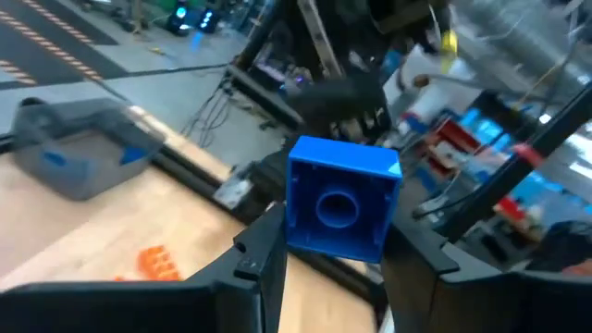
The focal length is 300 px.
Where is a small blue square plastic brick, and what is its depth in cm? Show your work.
Pixel: (339, 199)
Opposite edges: (330, 254), (349, 142)
Size in the image = √((349 - 330)² + (254 - 142)²) = 114 px
Physical size ≈ 3.6 cm
Distance from the camera = focal length × physical size / size in the image = 300 × 3.6 / 114 = 9.5 cm
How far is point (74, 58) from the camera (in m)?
2.393
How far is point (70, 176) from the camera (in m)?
0.428
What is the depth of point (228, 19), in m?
4.832
